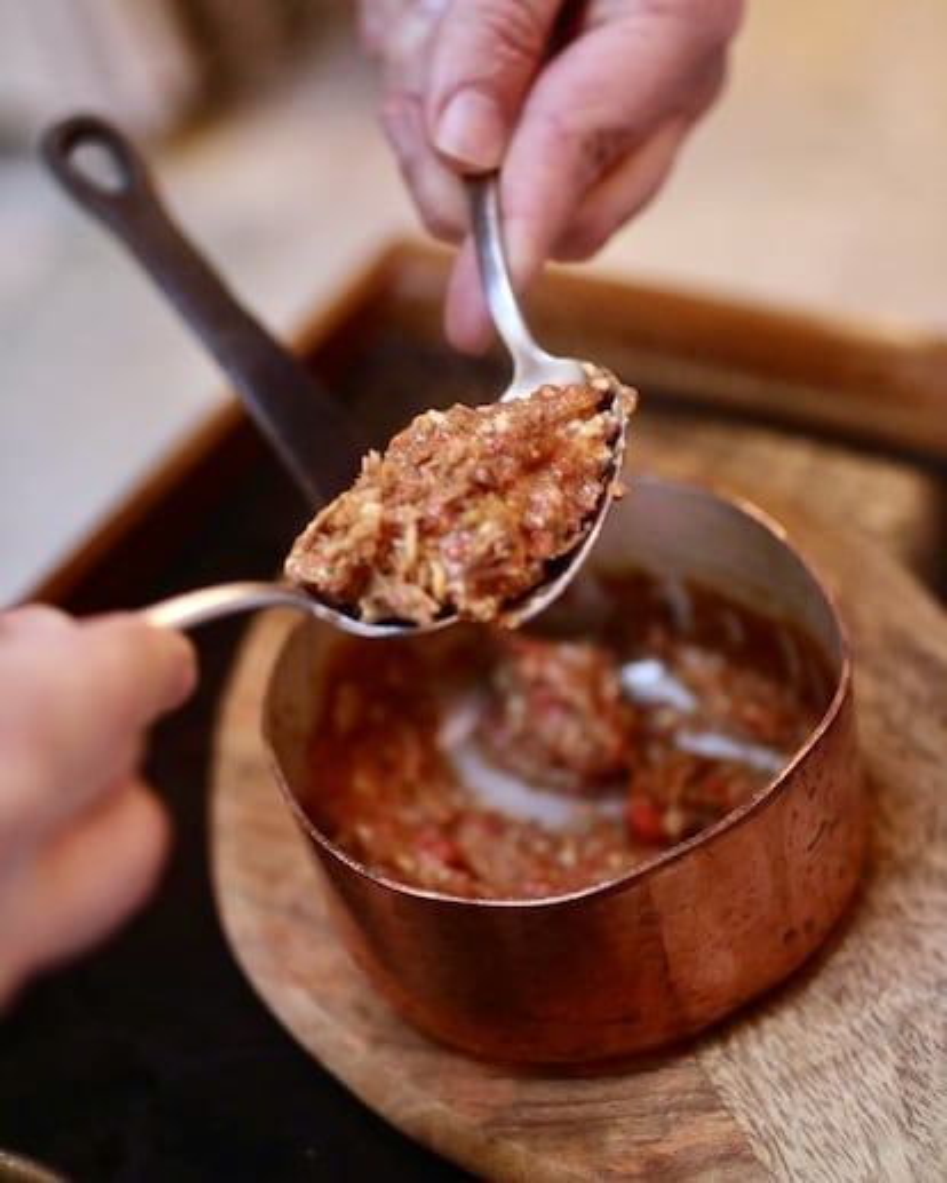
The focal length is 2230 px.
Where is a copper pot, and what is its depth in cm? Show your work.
Pixel: (653, 909)
Edge pixels: (428, 1033), (840, 634)
Size in the image = sqrt((840 - 428)^2 + (1033 - 634)^2) = 574 px
Actual size ≈ 12.2 cm
Depth = focal length * actual size / size in the image = 2230 * 12.2 / 574 = 47.4 cm
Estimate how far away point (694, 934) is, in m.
0.47
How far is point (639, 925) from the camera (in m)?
0.46
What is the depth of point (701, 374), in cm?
66.8
